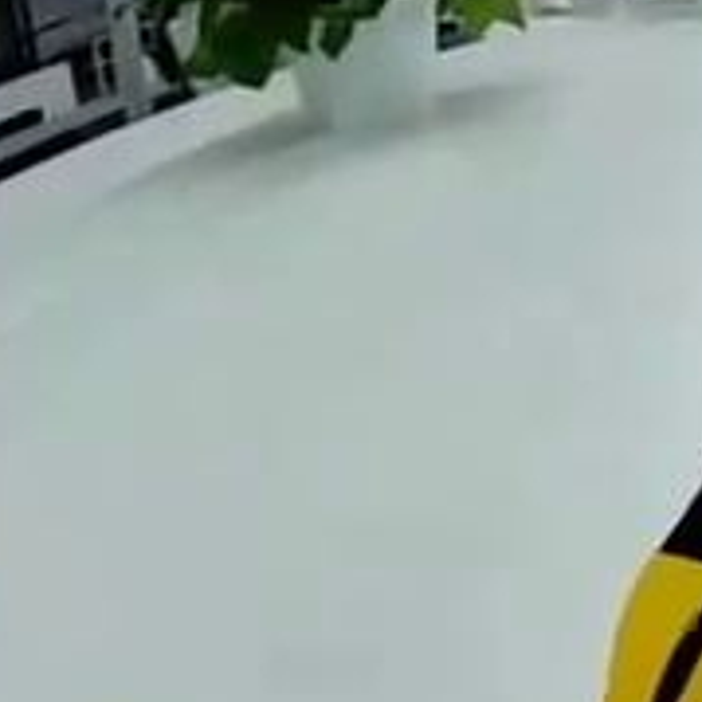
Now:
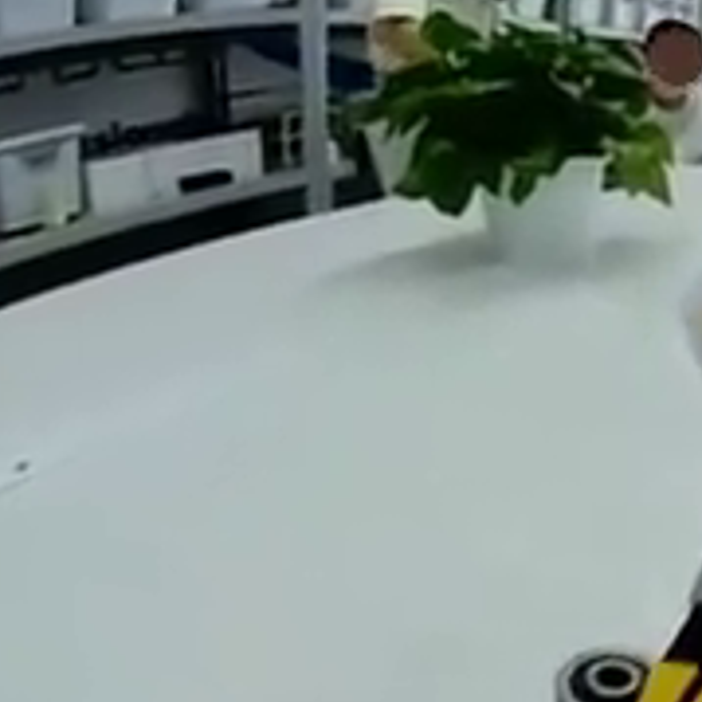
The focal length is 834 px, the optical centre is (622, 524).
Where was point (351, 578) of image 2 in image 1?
[90, 664]
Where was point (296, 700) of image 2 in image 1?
out of view
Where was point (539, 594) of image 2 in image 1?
[402, 651]
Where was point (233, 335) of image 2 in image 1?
out of view
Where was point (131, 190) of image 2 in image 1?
out of view
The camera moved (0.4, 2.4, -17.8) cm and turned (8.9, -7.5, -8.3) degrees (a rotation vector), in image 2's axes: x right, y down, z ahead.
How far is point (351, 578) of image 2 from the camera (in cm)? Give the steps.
Same point in image 1: (90, 664)
Lens distortion: too large to triangulate
Depth ≈ 38.0 cm
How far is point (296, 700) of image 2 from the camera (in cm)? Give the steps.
Same point in image 1: out of view, so can't triangulate
Depth ≈ 30.6 cm
